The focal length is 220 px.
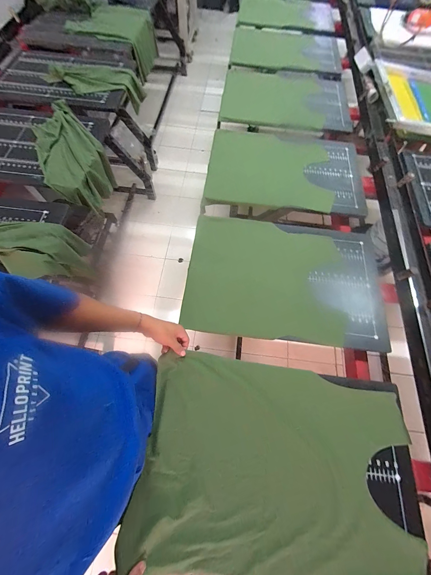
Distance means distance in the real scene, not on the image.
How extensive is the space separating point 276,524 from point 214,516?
0.13 m

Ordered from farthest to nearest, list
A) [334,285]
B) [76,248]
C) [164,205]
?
[164,205], [76,248], [334,285]

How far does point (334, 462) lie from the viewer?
1.731 ft

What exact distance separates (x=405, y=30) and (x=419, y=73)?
57.6 cm

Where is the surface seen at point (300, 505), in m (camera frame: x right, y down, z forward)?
(0.183, 0.471, 0.486)

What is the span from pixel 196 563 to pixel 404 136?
1.52 m

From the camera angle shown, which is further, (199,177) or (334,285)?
(199,177)

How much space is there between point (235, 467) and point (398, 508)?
1.144 ft

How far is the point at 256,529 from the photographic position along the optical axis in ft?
1.52

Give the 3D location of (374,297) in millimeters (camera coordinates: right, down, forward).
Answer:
(477, 29, 674)

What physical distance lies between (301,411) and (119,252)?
1.45 m

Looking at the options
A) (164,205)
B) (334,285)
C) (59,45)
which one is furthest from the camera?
(164,205)

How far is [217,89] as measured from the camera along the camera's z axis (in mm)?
2246

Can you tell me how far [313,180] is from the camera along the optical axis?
87.1 centimetres

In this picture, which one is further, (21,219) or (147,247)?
(147,247)

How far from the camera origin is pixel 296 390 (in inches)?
23.34

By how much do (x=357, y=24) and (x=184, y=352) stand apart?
2.10 m

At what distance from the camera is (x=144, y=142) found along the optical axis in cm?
176.7

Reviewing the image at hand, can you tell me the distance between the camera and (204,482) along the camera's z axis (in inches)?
19.68

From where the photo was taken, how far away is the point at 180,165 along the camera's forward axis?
190.8 cm

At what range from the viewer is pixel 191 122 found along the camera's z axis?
208.8cm

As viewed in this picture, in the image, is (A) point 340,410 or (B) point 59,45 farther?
(B) point 59,45

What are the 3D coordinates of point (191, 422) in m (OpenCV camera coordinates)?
(-0.059, 0.331, 0.549)
